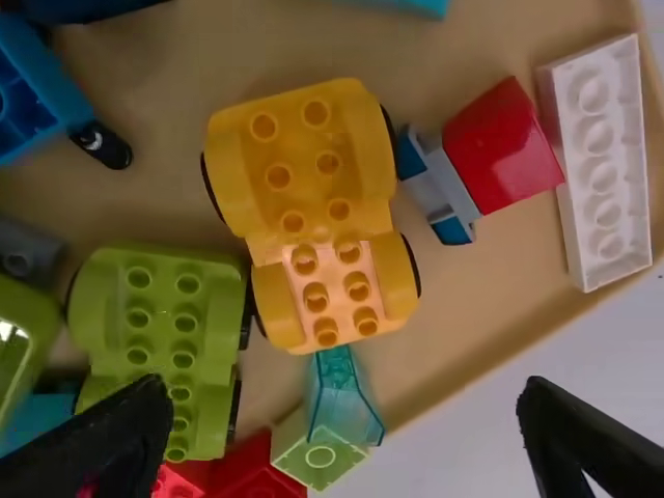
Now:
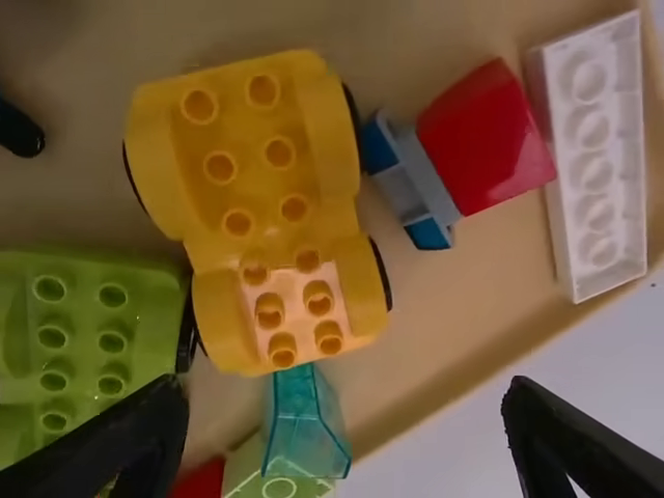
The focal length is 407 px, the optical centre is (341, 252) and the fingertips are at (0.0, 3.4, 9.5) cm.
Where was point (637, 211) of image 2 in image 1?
[642, 209]
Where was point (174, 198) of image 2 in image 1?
[244, 203]
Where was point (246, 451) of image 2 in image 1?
[290, 423]
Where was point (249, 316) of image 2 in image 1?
[298, 302]
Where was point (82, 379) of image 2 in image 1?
[160, 354]
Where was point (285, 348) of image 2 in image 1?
[329, 329]
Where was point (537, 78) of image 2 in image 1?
[547, 92]
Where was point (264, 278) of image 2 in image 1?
[312, 269]
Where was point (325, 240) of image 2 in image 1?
[364, 236]
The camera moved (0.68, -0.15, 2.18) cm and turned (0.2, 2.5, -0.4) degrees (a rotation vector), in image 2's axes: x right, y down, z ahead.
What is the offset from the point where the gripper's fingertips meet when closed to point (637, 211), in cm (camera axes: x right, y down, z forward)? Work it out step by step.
Match in image 1: (642, 209)
Lens distortion: small
With the camera's turn undone = (642, 209) rotated by (-0.2, -2.5, 0.4) degrees = (616, 214)
Parallax in x = 616 - 637 = -21 px
Pixels from centre = 616 - 341 = 275 px
Depth = (focal length * move right - pixels from centre * move ahead) / parallax = (407 * 0.68 - 275 * 2.18) / (-21) = (276.76 - 599.5) / (-21) = -322.74 / (-21) = 15.4 cm
Right of the camera: about 11.4 cm
Down from the camera: about -1.6 cm
From the fingertips = (right, down, depth) - fingertips = (11.4, -1.6, 15.4) - (0.0, 3.4, 9.5) = (11.4, -5.0, 5.9) cm
Between the fingers? no
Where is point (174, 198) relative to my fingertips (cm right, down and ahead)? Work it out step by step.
Match in image 1: (244, 203)
Lens distortion: small
With the camera's turn undone = (244, 203) rotated by (-0.2, -2.5, 0.4) degrees = (225, 203)
Parallax in x = 225 - 174 = 51 px
Pixels from centre = 225 - 341 = -116 px
Depth = (focal length * move right - pixels from centre * move ahead) / parallax = (407 * 0.68 - (-116) * 2.18) / 51 = (276.76 - (-252.88)) / 51 = 529.64 / 51 = 10.4 cm
Right of the camera = (x - centre x) * depth / focal length = (174 - 341) * 10.4 / 407 = -4.3 cm
Down from the camera = (y - centre y) * depth / focal length = (198 - 252) * 10.4 / 407 = -1.4 cm
From the fingertips = (right, down, depth) - fingertips = (-4.3, -1.4, 10.4) - (0.0, 3.4, 9.5) = (-4.3, -4.8, 0.9) cm
Between the fingers? no
